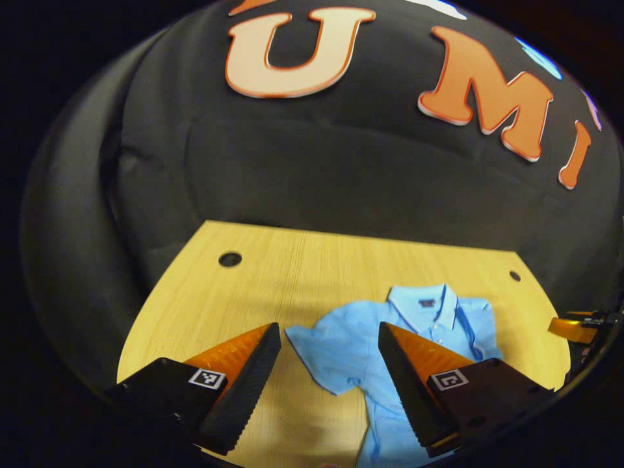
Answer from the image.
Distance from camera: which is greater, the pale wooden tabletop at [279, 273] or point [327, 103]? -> the pale wooden tabletop at [279, 273]
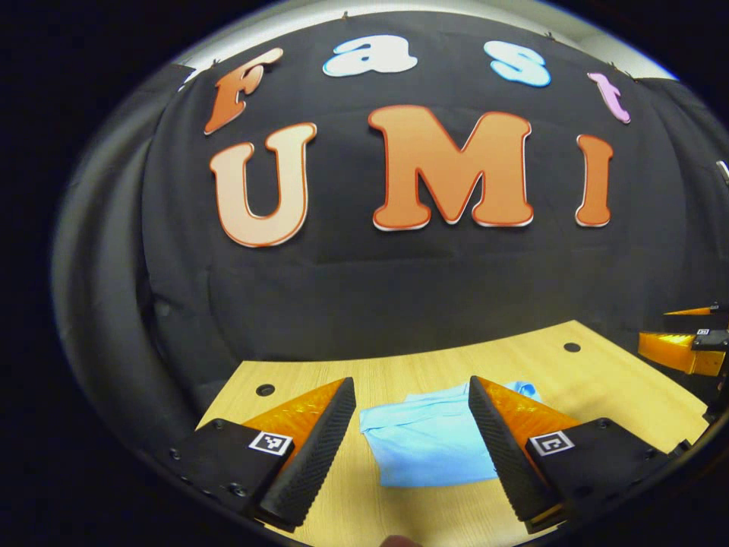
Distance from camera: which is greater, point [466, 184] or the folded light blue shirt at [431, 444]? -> point [466, 184]
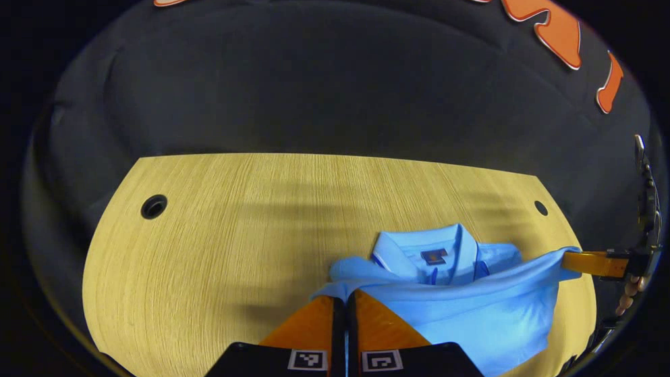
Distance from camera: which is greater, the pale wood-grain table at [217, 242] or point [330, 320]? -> the pale wood-grain table at [217, 242]
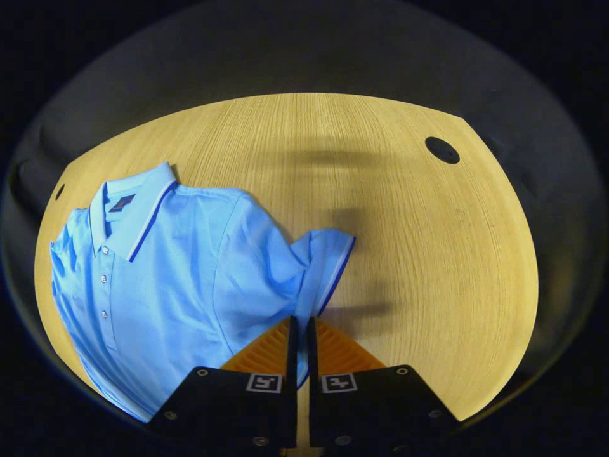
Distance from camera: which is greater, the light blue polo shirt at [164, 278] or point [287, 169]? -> point [287, 169]
